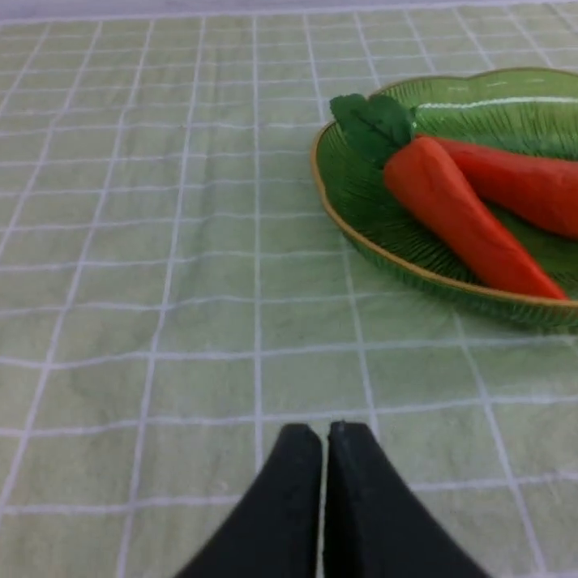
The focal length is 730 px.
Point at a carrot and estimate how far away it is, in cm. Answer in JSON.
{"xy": [424, 179], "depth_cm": 39.4}
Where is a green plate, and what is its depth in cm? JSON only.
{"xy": [546, 113], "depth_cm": 47.8}
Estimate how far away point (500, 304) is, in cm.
31.8
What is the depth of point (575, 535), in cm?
26.2
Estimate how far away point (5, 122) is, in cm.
53.3
